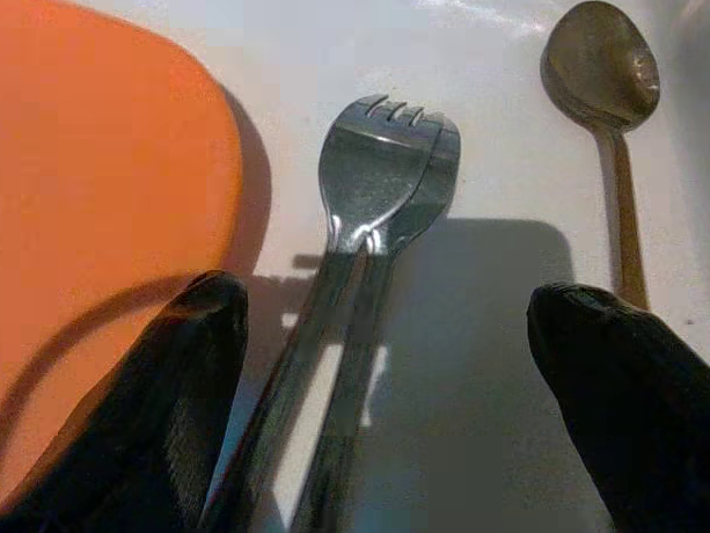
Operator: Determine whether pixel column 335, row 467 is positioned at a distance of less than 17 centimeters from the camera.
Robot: Yes
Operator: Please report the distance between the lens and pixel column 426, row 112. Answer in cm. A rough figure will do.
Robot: 15
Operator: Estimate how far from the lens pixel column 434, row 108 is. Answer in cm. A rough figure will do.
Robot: 15
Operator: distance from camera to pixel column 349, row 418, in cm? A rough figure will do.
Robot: 10
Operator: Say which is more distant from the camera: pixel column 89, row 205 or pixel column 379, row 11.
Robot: pixel column 379, row 11
